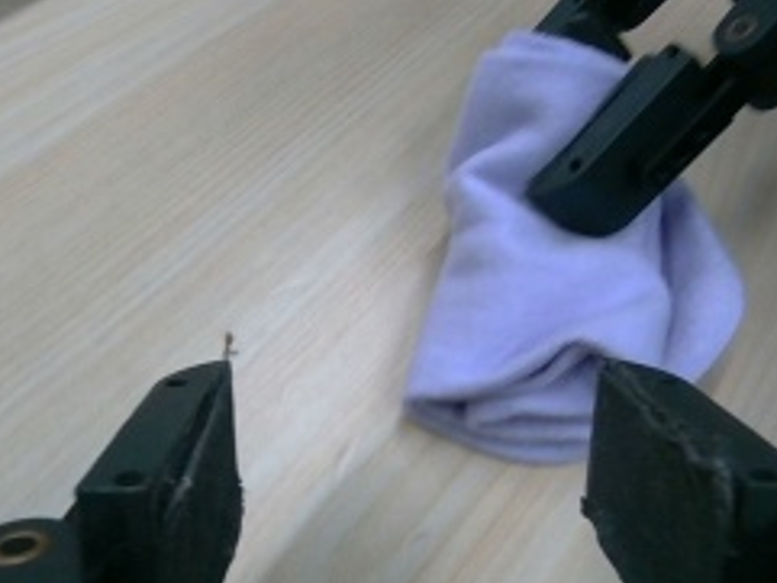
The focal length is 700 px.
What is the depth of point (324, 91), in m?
0.200
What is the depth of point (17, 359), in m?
0.146
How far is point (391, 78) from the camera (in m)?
0.207
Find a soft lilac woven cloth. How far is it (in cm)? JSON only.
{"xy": [552, 301], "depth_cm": 14.1}
